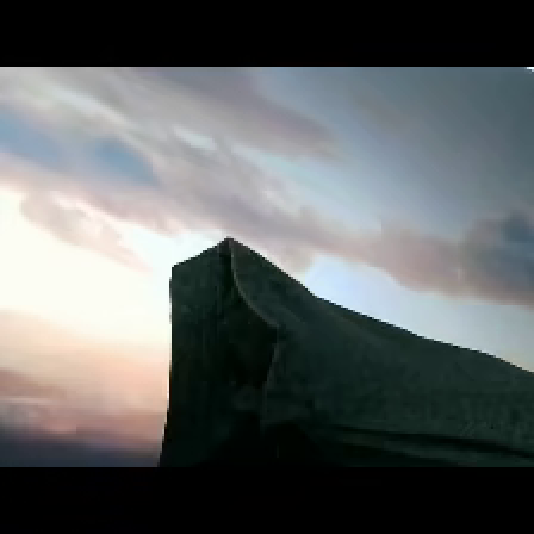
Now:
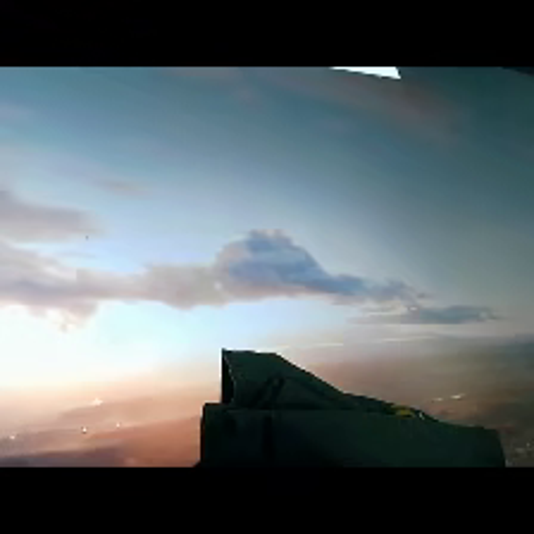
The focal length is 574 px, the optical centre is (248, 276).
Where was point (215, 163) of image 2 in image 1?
[504, 142]
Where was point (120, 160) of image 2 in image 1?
[389, 104]
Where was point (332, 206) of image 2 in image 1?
out of view
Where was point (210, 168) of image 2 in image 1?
[496, 147]
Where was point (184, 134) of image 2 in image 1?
[477, 91]
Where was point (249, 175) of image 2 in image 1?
out of view
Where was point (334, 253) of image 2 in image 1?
out of view
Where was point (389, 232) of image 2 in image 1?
out of view
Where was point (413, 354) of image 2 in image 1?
out of view
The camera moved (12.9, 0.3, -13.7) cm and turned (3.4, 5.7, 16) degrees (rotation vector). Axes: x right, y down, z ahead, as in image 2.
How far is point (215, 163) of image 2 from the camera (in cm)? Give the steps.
In image 1: (504, 142)
Lens distortion: small
Without the rotation = (504, 142) rotated by (-3.4, -5.7, -16) degrees = (396, 127)
Shift in x = 396 - 215 = 181 px
Pixels from centre = 396 - 248 = 148 px
Depth = (focal length · move right - pixels from centre · move ahead) / shift = (574 · 12.9 - 148 · (-13.7)) / 181 = (7404.6 - (-2027.6)) / 181 = 9432.2 / 181 = 52.1 cm
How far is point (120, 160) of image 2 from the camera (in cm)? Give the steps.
In image 1: (389, 104)
Lens distortion: small
Without the rotation = (389, 104) rotated by (-3.4, -5.7, -16) degrees = (282, 119)
Shift in x = 282 - 120 = 162 px
Pixels from centre = 282 - 248 = 34 px
Depth = (focal length · move right - pixels from centre · move ahead) / shift = (574 · 12.9 - 34 · (-13.7)) / 162 = (7404.6 - (-465.8)) / 162 = 7870.4 / 162 = 48.6 cm
